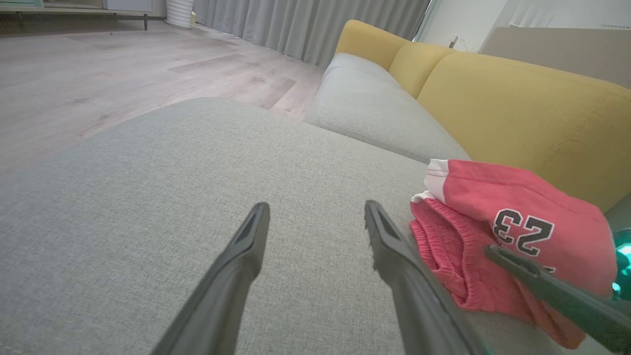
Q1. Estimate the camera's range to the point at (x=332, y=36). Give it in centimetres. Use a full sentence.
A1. The depth of the point at (x=332, y=36) is 331.1 cm.

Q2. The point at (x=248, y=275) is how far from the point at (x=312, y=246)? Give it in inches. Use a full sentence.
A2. The point at (x=312, y=246) and the point at (x=248, y=275) sit about 6.0 in from each other.

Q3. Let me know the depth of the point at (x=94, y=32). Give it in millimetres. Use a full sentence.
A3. From the lens, the point at (x=94, y=32) is about 1707 mm away.

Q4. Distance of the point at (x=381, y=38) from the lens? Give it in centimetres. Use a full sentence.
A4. The point at (x=381, y=38) sits 248.5 cm from the camera.

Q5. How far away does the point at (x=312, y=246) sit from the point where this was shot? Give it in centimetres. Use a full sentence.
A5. In camera coordinates, the point at (x=312, y=246) has a depth of 22.5 cm.

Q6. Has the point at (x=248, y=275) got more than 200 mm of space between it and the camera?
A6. No

